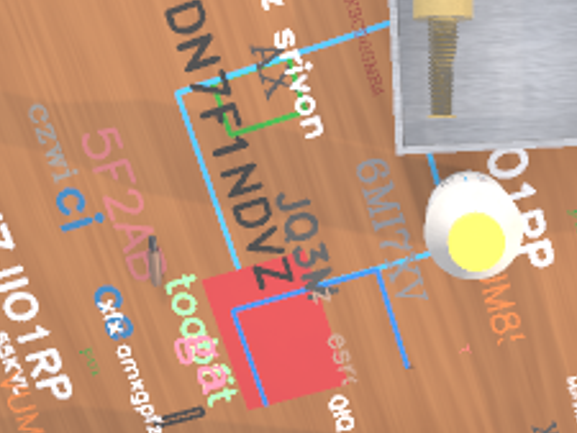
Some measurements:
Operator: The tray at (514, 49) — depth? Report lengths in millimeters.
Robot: Somewhere near 473 millimeters.
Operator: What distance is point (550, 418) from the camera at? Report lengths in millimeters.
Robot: About 504 millimeters.
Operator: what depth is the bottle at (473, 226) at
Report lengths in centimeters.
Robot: 37.4 centimeters from the camera.
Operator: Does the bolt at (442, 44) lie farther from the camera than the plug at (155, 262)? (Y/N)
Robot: N
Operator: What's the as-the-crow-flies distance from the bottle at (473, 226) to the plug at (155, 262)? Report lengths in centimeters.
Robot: Just about 25.3 centimeters.
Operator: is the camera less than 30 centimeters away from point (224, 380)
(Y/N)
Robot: N
